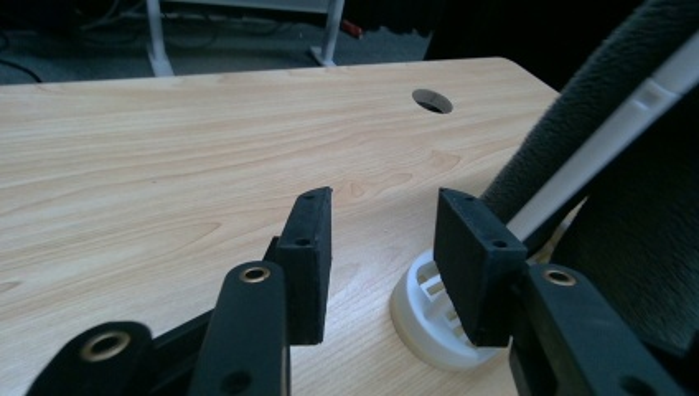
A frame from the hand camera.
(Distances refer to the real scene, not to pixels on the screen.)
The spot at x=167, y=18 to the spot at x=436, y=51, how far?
Roughly 1.25 metres in a straight line.
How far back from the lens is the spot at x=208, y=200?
It's roughly 0.24 metres from the lens.
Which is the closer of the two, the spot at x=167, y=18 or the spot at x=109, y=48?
The nearer one is the spot at x=109, y=48.
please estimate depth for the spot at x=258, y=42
Depth: 1.73 metres.
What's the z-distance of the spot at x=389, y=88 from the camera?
Roughly 0.41 metres from the viewpoint.
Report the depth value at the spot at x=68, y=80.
Somewhere near 1.22 metres.
